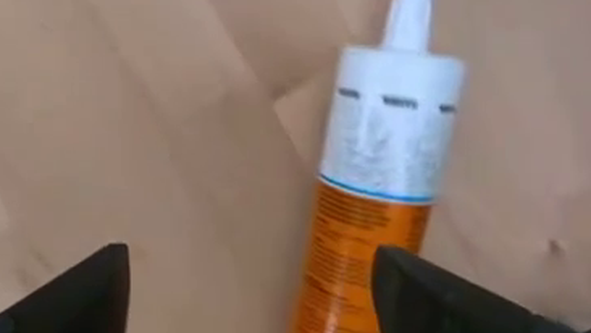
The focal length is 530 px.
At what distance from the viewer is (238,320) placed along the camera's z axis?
29.3 centimetres

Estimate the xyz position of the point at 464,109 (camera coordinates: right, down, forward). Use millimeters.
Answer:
(80, -27, 275)

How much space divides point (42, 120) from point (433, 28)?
19.9 centimetres

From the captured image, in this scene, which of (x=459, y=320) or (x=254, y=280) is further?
(x=254, y=280)

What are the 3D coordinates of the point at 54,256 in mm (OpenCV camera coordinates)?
(-135, 50, 276)

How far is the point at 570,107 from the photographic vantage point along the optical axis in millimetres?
279

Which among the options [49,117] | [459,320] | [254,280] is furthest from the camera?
[254,280]

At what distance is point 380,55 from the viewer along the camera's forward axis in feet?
0.729

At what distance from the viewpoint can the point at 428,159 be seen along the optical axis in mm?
228

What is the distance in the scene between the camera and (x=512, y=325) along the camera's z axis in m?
0.077

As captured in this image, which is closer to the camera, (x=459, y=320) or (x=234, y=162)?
(x=459, y=320)

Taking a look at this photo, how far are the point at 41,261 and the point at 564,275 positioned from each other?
283 mm

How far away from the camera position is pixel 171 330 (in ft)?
0.956

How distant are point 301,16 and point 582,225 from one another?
17.9 cm

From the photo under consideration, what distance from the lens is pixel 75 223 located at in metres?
0.272

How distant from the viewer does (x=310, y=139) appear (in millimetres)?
272

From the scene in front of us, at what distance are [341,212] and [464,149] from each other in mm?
87

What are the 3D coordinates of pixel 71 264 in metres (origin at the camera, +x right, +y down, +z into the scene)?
(-0.125, 0.055, 0.278)

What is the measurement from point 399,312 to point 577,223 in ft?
0.740

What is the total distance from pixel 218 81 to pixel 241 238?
0.084 m

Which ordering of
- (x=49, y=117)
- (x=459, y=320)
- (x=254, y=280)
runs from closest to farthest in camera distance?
(x=459, y=320) → (x=49, y=117) → (x=254, y=280)

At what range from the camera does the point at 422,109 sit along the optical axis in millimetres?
223

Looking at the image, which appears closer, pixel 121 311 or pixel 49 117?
pixel 121 311
